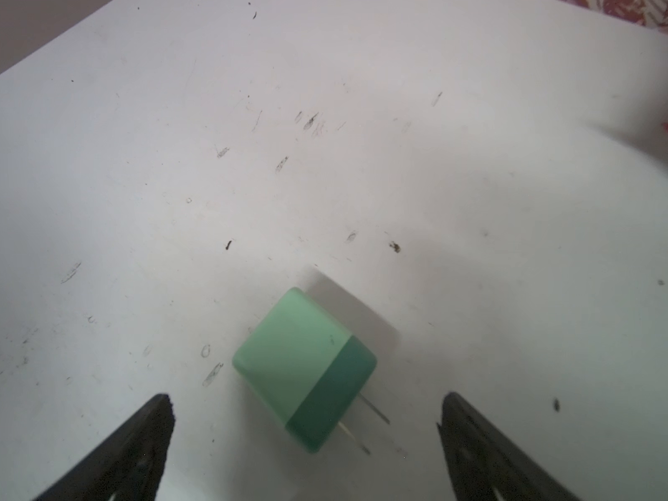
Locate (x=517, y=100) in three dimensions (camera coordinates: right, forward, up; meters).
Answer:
(0.123, 0.202, 0.095)

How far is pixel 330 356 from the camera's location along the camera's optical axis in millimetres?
109

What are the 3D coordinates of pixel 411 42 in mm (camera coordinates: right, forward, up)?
(58, 221, 150)

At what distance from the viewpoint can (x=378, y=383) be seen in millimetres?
132

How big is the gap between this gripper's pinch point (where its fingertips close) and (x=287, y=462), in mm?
43

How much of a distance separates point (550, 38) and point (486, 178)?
0.466 ft

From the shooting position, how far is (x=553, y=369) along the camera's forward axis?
0.14 metres

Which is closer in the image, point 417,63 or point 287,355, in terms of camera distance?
point 287,355

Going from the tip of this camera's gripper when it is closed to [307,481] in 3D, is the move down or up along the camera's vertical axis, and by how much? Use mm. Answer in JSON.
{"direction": "down", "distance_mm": 40}

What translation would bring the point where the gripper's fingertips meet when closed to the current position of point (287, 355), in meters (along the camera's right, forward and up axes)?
(-0.008, 0.015, 0.010)

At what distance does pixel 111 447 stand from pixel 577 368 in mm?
181

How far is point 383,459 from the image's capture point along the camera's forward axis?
0.12m

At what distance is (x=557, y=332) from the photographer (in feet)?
0.48

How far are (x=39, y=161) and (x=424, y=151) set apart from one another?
0.827 ft

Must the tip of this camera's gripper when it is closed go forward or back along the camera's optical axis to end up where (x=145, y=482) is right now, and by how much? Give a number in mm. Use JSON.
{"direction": "back", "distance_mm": 19}

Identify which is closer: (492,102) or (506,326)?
(506,326)

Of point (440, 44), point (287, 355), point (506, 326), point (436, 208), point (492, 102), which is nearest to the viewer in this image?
point (287, 355)

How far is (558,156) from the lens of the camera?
0.18m

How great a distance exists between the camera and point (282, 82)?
0.660ft

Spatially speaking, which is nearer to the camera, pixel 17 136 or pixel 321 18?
pixel 17 136

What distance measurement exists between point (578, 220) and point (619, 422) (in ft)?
0.30

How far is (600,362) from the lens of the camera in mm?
141

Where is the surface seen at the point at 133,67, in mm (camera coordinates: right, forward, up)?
(-157, 203, 134)

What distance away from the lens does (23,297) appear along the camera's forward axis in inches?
5.32

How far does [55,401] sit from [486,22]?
1.188 ft

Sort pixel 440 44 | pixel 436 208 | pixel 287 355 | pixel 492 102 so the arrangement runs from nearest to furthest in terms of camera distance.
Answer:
pixel 287 355 → pixel 436 208 → pixel 492 102 → pixel 440 44

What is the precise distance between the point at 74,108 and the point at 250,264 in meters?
0.18
